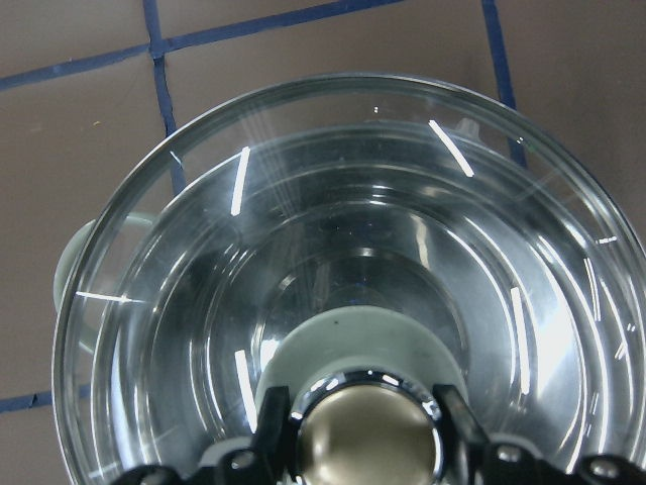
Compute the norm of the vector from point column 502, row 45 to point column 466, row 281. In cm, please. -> 17.7
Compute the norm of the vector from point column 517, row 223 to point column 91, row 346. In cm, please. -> 19.2
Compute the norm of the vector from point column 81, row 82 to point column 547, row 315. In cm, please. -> 34.9
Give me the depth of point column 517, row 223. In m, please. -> 0.208
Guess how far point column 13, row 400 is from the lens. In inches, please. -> 13.5
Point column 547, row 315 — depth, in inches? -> 8.7
